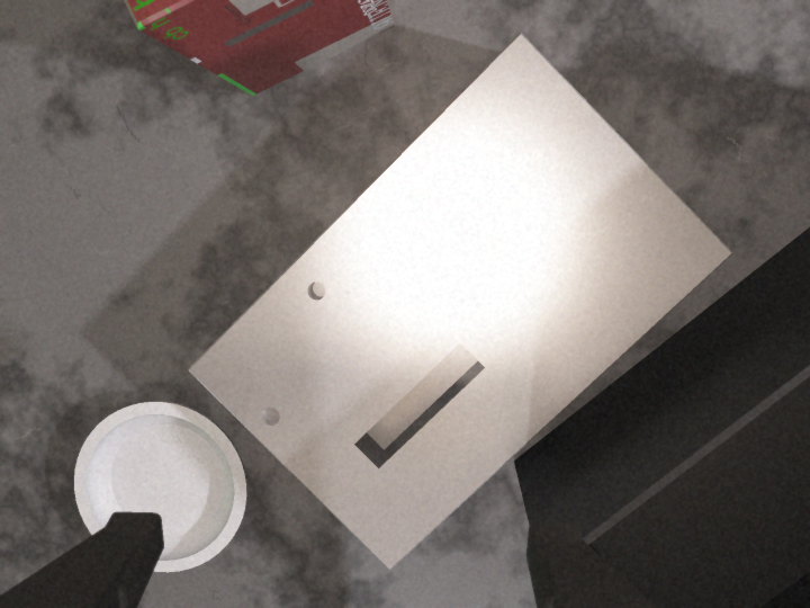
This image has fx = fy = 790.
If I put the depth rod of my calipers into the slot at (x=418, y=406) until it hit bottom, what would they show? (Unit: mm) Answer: 19
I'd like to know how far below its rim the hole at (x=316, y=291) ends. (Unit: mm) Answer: 9
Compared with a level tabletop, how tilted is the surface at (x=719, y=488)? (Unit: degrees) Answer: 0
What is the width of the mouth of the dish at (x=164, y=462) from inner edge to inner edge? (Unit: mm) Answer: 51
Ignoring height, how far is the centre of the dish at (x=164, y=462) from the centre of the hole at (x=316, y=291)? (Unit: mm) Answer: 90
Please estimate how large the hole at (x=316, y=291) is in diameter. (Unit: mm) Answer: 5
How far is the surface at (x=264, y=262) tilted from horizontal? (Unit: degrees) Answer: 0
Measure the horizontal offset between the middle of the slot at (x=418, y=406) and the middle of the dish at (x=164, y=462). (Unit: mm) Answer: 94
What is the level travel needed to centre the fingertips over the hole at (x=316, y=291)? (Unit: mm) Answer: 44
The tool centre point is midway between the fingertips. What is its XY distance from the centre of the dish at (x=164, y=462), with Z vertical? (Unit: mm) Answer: 82
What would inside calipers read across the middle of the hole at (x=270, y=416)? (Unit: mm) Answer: 6
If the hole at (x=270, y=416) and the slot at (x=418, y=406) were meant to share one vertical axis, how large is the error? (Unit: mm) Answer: 44
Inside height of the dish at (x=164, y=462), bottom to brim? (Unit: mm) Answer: 7
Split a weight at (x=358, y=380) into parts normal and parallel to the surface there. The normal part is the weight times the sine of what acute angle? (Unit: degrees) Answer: 90
